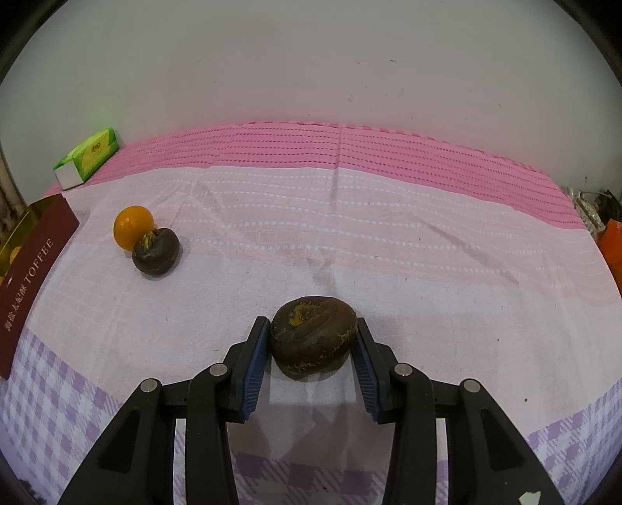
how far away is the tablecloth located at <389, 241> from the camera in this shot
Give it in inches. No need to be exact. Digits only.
7

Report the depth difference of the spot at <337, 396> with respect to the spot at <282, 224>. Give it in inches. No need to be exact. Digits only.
-3

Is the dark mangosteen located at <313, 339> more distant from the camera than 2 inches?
Yes

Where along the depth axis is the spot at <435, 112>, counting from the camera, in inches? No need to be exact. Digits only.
11

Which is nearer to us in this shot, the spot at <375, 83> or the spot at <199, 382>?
spot at <199, 382>

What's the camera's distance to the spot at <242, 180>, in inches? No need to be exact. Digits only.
9

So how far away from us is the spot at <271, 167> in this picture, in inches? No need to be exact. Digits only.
9

